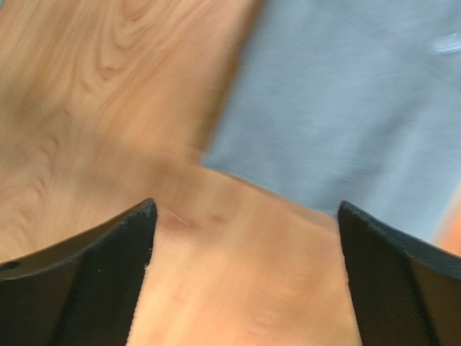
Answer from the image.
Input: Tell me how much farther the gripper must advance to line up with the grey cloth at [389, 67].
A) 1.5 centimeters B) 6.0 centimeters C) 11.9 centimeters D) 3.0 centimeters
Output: C
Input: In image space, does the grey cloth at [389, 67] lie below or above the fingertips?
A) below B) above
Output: B
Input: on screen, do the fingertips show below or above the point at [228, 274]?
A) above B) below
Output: A
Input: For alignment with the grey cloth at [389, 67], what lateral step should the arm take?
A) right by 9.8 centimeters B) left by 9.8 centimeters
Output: A
